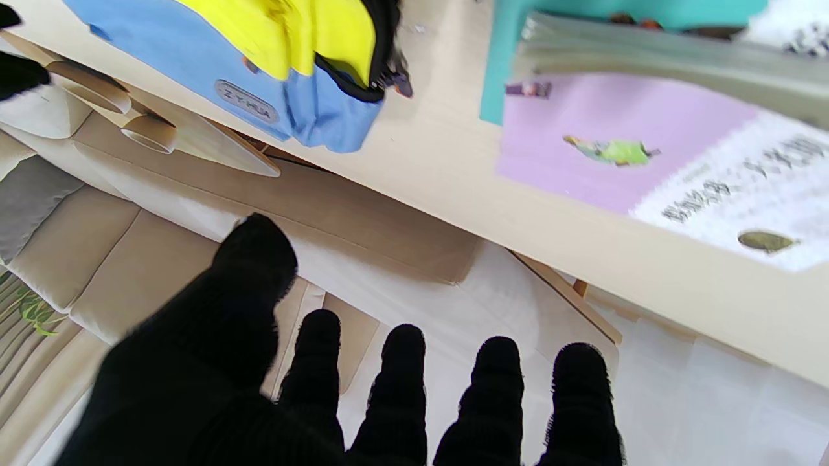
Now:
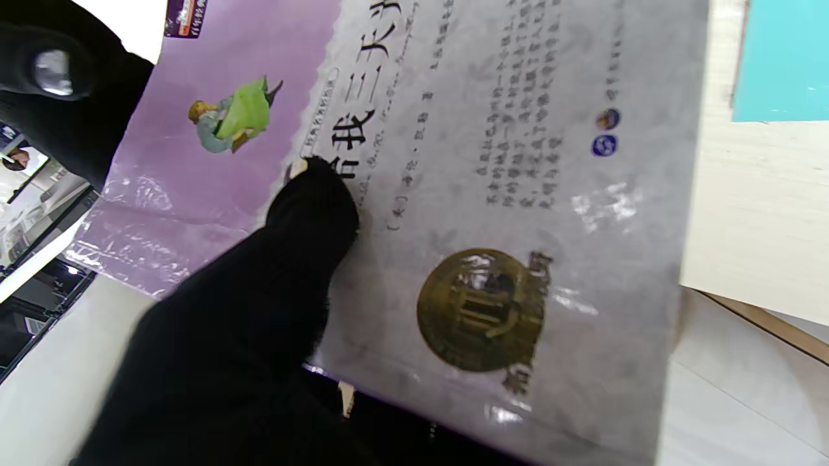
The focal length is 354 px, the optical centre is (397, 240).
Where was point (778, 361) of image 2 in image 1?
[532, 286]
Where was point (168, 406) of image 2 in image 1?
on the gripper
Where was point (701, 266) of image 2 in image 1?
[489, 219]
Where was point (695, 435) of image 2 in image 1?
[469, 341]
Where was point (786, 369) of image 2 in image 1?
[535, 291]
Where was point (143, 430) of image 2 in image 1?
on the gripper
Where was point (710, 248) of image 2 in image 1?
[493, 208]
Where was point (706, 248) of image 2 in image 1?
[492, 207]
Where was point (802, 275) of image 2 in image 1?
[546, 234]
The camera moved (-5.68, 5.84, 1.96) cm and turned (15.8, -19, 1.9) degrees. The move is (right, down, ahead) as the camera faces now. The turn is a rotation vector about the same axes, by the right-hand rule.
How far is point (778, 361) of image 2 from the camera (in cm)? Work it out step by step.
Same point in image 1: (532, 286)
Lens distortion: too large to triangulate
Estimated depth ≈ 39.3 cm
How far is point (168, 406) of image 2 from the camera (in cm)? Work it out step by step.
Same point in image 1: it moves with the camera, so can't triangulate
Estimated depth ≈ 4.8 cm
